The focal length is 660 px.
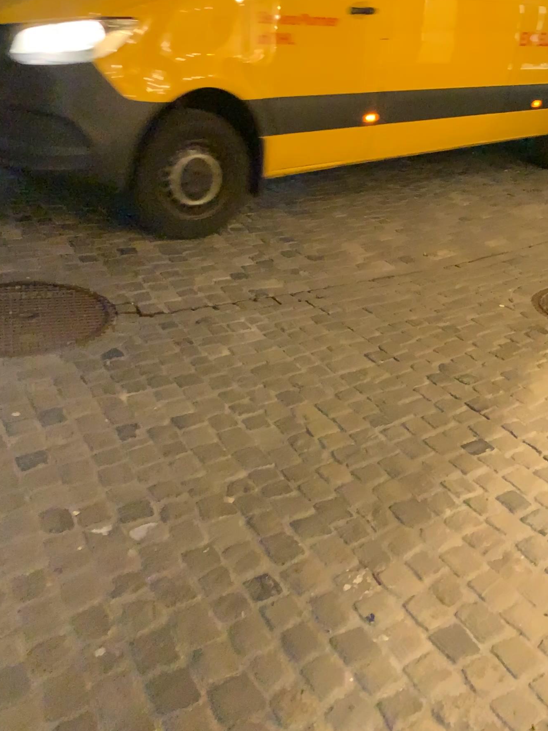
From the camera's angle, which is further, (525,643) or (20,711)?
(525,643)

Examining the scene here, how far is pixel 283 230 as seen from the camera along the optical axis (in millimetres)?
4063

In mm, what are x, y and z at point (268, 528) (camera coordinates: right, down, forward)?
(-16, 441, 1792)

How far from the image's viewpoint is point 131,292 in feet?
10.3

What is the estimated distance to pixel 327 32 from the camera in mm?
3758

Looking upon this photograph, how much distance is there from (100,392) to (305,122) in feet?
8.14

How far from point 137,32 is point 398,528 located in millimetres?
2588

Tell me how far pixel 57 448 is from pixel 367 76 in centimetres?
316

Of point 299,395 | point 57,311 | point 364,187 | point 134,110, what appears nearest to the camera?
point 299,395

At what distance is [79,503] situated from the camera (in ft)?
5.97

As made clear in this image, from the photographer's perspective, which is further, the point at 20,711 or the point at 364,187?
the point at 364,187

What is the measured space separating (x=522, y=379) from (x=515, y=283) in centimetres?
119

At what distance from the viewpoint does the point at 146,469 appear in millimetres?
1978

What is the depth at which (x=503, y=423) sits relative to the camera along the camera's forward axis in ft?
7.67

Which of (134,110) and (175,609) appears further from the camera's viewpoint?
(134,110)

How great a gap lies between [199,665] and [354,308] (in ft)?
6.79

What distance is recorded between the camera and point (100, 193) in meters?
4.07

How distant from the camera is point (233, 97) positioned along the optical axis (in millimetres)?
3509

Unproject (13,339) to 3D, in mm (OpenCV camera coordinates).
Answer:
(-1054, -105, 2663)

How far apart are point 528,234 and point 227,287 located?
2.33 meters

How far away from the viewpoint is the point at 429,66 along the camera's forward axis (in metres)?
4.42

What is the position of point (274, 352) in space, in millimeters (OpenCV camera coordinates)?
(1, -56, 2714)

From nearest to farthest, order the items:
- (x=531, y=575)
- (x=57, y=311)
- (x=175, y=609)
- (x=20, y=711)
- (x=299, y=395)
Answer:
1. (x=20, y=711)
2. (x=175, y=609)
3. (x=531, y=575)
4. (x=299, y=395)
5. (x=57, y=311)
